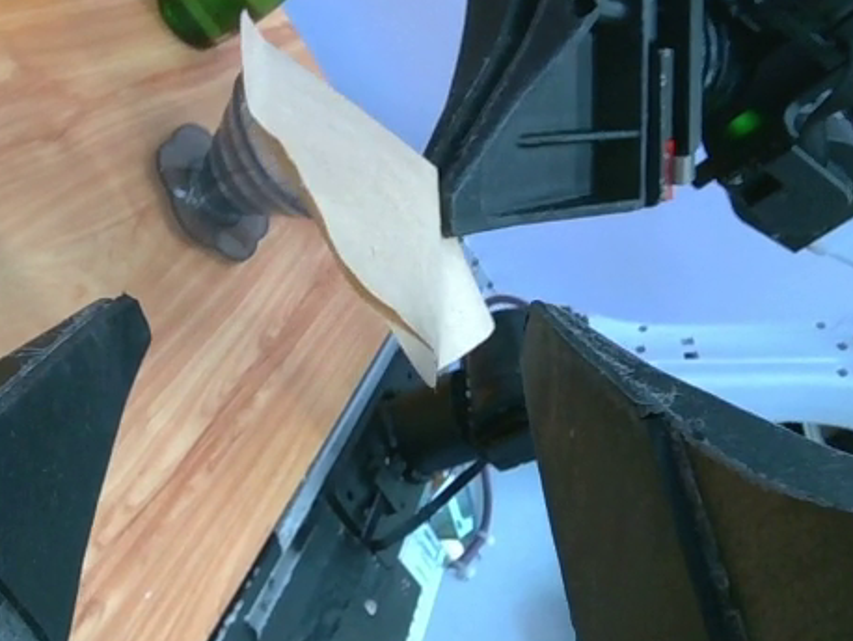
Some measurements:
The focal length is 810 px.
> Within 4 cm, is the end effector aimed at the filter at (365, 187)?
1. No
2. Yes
2
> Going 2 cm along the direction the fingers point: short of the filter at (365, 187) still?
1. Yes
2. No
1
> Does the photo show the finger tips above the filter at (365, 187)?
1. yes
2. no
2
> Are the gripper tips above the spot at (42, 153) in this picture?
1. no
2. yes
1
